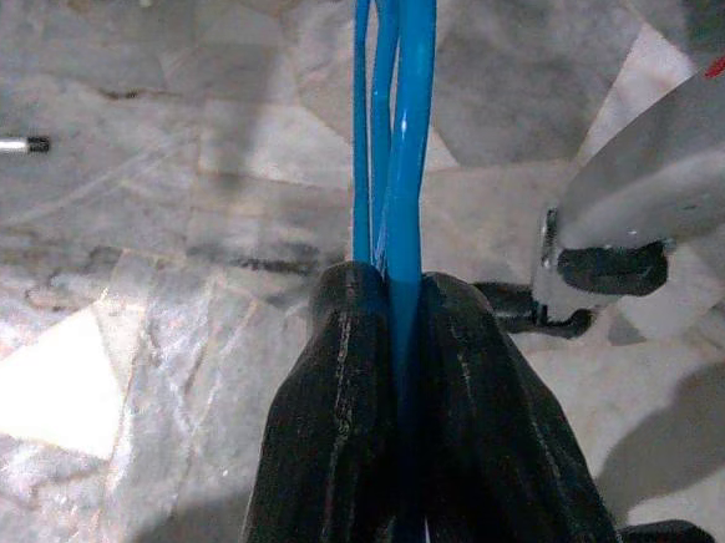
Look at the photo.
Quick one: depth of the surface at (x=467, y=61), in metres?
0.906
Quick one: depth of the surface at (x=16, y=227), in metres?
0.842
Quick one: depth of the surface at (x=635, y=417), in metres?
0.690
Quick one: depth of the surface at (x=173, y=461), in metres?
0.707
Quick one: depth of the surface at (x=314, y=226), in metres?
0.809
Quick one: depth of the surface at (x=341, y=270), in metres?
0.087
